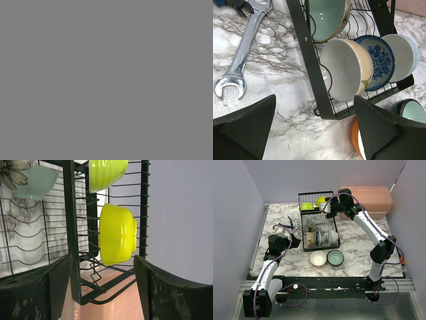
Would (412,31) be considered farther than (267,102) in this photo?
Yes

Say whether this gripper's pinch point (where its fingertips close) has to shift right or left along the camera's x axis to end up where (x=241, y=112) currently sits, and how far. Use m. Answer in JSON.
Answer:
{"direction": "left", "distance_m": 0.050}

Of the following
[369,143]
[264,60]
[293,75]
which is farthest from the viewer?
[293,75]

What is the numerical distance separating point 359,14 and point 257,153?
1.471ft

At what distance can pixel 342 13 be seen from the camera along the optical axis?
0.745ft

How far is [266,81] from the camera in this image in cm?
24.6

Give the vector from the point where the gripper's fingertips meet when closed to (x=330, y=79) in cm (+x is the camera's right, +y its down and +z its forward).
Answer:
(2.8, -2.3, 13.9)

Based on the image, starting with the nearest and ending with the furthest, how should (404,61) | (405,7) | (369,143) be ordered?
(369,143)
(404,61)
(405,7)

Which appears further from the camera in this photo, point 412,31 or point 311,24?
point 412,31

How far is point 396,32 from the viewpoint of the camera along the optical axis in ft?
1.202

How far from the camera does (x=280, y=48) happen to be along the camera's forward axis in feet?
0.893

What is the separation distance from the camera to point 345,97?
0.240 m

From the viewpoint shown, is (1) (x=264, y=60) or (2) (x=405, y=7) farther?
(2) (x=405, y=7)

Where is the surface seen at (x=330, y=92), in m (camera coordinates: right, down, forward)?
(0.020, 0.022, 0.278)

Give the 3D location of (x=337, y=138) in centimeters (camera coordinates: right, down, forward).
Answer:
(3.7, 12.6, 29.1)

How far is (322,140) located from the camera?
273 millimetres

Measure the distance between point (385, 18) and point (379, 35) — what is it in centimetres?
6.8

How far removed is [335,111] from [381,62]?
15.2 centimetres

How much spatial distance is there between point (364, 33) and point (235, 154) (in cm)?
42.9

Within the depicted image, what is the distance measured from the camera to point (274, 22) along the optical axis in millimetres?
278

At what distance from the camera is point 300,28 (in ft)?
0.834

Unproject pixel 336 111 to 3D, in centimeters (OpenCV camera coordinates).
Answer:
(3.6, 6.9, 30.2)

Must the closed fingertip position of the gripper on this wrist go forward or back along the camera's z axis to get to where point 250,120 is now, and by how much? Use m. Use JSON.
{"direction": "back", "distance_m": 0.055}

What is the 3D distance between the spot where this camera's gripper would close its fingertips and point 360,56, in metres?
0.101

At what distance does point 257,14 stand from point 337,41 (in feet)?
0.566

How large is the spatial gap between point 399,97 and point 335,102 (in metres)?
0.253

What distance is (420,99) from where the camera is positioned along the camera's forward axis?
0.482 meters
